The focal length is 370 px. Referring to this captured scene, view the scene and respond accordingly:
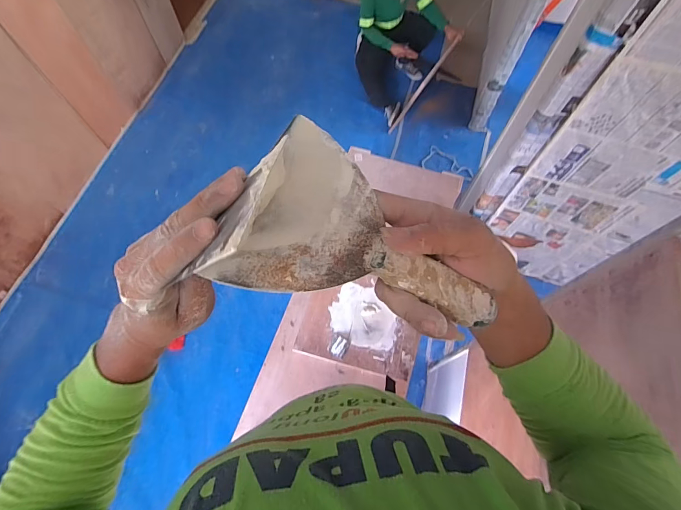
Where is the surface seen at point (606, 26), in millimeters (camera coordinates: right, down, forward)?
(806, -696, 1114)

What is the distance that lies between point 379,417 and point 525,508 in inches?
4.88

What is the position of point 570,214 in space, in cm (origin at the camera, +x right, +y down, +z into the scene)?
(118.1, -21.0, 190.8)

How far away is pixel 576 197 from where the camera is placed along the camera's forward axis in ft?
5.85

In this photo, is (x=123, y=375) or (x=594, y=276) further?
(x=594, y=276)

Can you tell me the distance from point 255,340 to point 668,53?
234.0 cm

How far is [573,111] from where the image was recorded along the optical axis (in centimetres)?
140.5

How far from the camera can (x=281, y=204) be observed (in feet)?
0.83

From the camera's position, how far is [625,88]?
4.108 ft

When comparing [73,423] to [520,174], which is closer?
[73,423]

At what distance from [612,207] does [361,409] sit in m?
1.95

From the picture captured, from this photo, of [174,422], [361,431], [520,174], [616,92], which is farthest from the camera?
[174,422]

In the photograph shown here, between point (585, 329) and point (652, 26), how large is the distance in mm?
962

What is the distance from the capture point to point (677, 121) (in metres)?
1.29

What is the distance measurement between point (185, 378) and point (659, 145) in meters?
2.61

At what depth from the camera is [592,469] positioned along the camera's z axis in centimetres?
30.5

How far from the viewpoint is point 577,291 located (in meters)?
0.84

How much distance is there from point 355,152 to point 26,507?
6.479ft

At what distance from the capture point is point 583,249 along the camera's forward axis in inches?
84.20

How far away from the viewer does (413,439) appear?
0.29 meters

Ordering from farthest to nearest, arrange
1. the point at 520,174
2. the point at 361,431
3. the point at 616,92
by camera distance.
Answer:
the point at 520,174 → the point at 616,92 → the point at 361,431

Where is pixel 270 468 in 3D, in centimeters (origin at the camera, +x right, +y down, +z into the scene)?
(-5.2, 15.6, 27.1)

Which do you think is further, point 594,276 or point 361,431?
point 594,276
